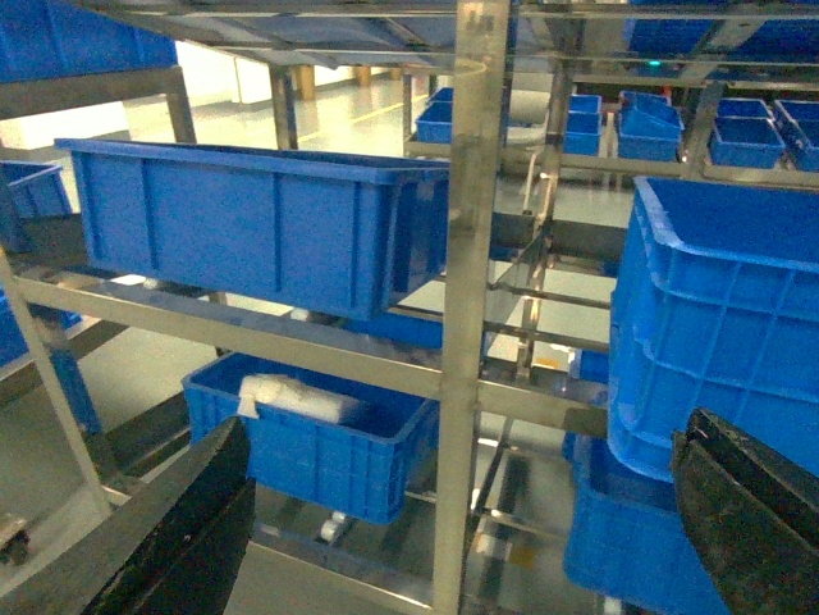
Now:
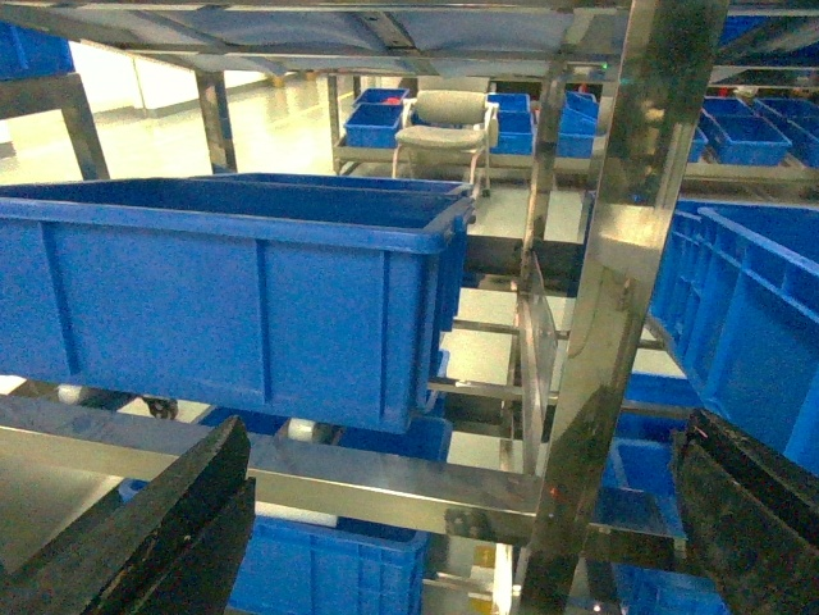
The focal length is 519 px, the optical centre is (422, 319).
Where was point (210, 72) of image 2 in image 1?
[280, 65]
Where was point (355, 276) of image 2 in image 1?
[336, 200]
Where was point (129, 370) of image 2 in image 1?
[190, 268]
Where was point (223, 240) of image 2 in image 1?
[253, 173]
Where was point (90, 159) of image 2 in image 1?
[185, 138]
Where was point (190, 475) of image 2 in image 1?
on the gripper
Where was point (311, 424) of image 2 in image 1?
[308, 311]
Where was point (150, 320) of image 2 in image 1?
[204, 231]
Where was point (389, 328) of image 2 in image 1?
[359, 240]
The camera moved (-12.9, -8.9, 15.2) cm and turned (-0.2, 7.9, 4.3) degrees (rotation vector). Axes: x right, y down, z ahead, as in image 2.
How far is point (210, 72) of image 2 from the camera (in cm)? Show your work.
Same point in image 1: (280, 65)
Lens distortion: small
Corrected for the turn = (280, 65) rotated by (0.2, -7.9, -4.3) degrees = (179, 64)
Parallax in x = 179 - 210 = -31 px
Pixels from centre = 179 - 422 = -243 px
Depth = (focal length * move right - pixels from centre * move ahead) / parallax = (519 * (-12.9) - (-243) * 15.2) / (-31) = (-6695.1 - (-3693.6)) / (-31) = -3001.5 / (-31) = 96.8 cm
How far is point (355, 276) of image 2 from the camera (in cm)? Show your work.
Same point in image 1: (336, 200)
Lens distortion: small
Corrected for the turn = (336, 200) rotated by (0.2, -7.9, -4.3) degrees = (251, 204)
Parallax in x = 251 - 355 = -104 px
Pixels from centre = 251 - 422 = -171 px
Depth = (focal length * move right - pixels from centre * move ahead) / parallax = (519 * (-12.9) - (-171) * 15.2) / (-104) = (-6695.1 - (-2599.2)) / (-104) = -4095.9 / (-104) = 39.4 cm
